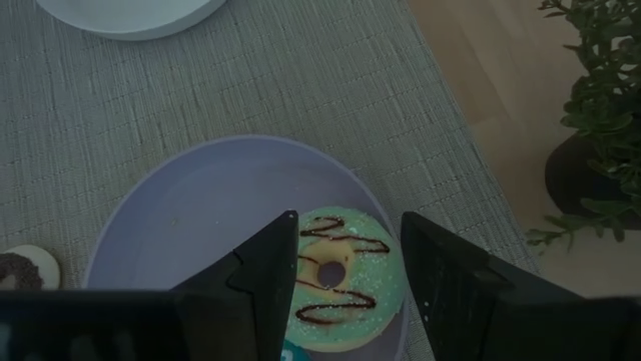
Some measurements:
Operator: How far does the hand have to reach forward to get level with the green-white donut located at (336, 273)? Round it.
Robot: Looks like 6cm.
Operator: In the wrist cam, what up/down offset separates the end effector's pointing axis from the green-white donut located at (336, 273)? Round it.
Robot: Looks like 6cm down.
